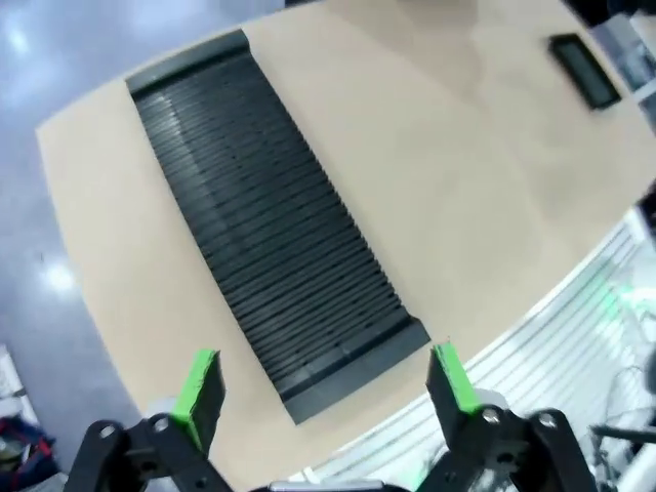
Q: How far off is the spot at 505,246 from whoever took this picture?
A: 498 mm.
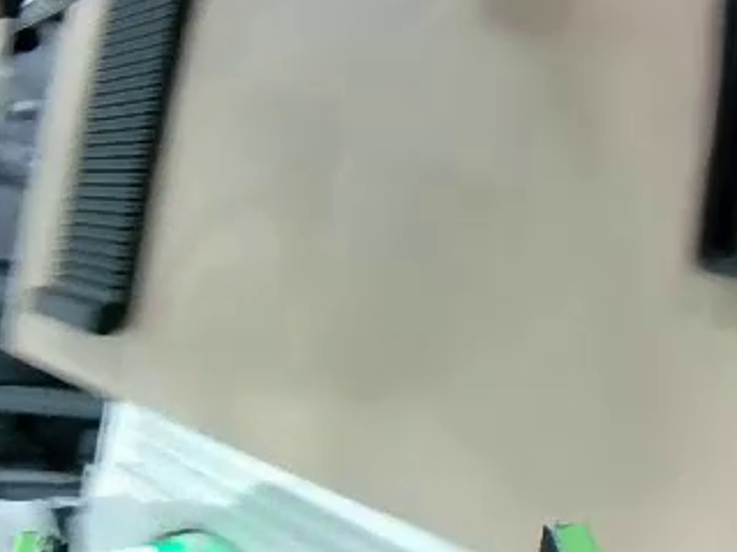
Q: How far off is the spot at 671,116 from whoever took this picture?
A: 469 mm.
